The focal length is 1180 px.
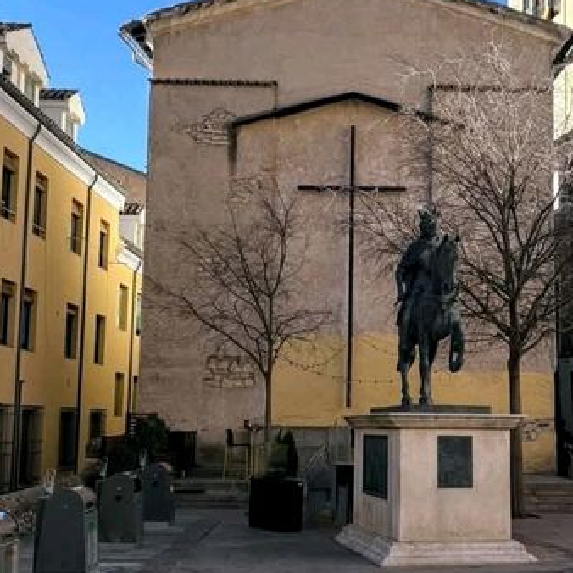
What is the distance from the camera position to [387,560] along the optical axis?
13.5m

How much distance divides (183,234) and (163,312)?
1801 millimetres

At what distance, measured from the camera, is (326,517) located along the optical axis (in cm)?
1957

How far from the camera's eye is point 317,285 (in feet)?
88.6

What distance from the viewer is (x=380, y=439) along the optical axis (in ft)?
48.9

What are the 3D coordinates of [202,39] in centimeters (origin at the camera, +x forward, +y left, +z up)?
(2755, 197, 576)

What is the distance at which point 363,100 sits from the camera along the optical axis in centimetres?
2712

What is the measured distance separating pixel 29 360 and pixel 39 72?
8513 mm

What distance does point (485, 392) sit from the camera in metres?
27.0

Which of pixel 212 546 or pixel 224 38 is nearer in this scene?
pixel 212 546

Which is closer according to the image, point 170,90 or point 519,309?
point 519,309

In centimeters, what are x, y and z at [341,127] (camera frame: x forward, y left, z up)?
(2725, -127, 367)

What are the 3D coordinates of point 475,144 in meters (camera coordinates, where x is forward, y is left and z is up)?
(21.35, -3.46, 2.59)

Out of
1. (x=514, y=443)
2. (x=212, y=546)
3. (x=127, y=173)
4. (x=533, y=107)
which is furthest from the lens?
(x=127, y=173)

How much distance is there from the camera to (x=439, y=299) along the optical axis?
15.1 metres

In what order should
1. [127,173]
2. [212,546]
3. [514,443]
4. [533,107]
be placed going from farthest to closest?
[127,173] > [533,107] > [514,443] > [212,546]

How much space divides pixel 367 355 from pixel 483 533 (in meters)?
13.0

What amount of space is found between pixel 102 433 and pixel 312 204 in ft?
35.4

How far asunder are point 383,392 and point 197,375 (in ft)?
13.7

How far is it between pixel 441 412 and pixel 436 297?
5.48 feet

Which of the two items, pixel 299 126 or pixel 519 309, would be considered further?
pixel 299 126

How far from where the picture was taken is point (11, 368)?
24.0 metres

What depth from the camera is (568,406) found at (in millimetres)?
31923
